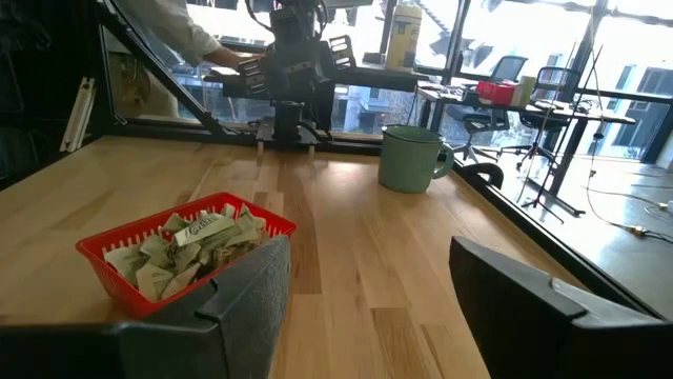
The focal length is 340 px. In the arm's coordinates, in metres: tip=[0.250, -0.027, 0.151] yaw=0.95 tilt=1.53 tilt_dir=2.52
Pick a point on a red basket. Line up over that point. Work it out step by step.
Red basket: pixel (124, 236)
Going straight down, the gripper lands: below the image
Gap right in the image ≈ -0.192 m
Gap up in the image ≈ 0.169 m
Image right, in the arm's axes = (cos(yaw), sin(yaw)) = (cos(0.95), sin(0.95)) = (0.582, 0.813)
Image up, in the arm's axes = (-sin(yaw), cos(yaw)) = (-0.813, 0.582)
Move = gap right × image right + gap up × image up = -0.192 × (0.582, 0.813) + 0.169 × (-0.813, 0.582) = (-0.249, -0.058) m
Goal = tip + move = (0.250, -0.027) + (-0.249, -0.058) = (0.001, -0.085) m
Distance to move = √((-0.249)² + (-0.058)²) = 0.256 m
Lined up before the move (within 0.02 m)? 0.256 ≥ 0.02, so no
